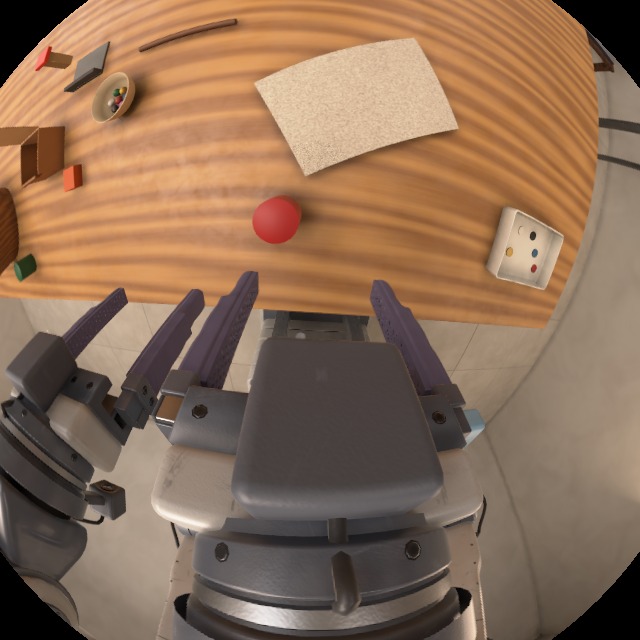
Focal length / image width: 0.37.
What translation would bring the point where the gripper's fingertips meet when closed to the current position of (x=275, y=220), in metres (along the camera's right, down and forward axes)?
(-0.061, -0.119, 0.152)

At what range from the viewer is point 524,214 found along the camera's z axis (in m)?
0.33

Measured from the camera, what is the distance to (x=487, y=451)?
85.47 inches

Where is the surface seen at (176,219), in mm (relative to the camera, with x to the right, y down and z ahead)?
(-281, -197, 379)

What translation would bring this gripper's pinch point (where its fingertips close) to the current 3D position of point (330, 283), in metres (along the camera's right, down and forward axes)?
(0.024, -0.048, 0.305)

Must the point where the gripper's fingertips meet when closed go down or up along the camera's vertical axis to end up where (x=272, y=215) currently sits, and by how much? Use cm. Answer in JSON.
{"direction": "up", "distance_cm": 12.5}

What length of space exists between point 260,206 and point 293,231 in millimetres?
62

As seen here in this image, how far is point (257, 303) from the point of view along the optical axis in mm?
493

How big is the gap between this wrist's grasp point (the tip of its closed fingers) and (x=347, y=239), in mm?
288

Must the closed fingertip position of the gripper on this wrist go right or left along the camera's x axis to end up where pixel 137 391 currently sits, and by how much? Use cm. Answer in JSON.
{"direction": "left", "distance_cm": 8.6}

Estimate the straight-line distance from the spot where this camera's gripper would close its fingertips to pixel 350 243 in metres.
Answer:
0.29

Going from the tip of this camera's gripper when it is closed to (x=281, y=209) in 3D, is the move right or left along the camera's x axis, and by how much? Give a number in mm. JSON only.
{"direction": "left", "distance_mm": 52}

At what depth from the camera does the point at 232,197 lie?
36.8 centimetres

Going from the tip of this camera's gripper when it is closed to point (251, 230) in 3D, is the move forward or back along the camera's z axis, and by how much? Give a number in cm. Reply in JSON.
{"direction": "forward", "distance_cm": 23.8}

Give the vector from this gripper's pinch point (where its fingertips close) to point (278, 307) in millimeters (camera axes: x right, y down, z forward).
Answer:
(-85, -2, 333)

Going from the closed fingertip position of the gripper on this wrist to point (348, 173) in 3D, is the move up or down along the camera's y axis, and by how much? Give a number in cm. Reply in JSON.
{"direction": "up", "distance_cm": 22.6}

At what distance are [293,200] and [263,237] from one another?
85mm

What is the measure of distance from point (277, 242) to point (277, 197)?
0.07 meters

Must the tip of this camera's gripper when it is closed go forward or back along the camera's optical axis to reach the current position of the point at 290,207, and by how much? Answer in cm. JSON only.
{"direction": "forward", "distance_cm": 14.6}

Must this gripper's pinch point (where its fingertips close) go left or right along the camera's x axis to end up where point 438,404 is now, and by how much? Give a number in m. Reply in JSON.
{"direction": "right", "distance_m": 0.039}
